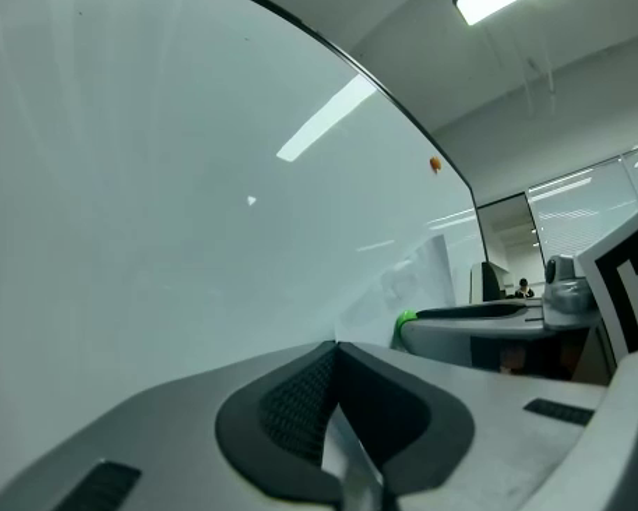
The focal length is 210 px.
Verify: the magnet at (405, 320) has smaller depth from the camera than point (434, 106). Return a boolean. true
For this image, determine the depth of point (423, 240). about 22.8 cm
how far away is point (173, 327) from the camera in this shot about 7.8 cm
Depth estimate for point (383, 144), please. about 21.8 cm
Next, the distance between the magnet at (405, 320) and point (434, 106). about 276.9 cm
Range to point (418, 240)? about 21.9 cm
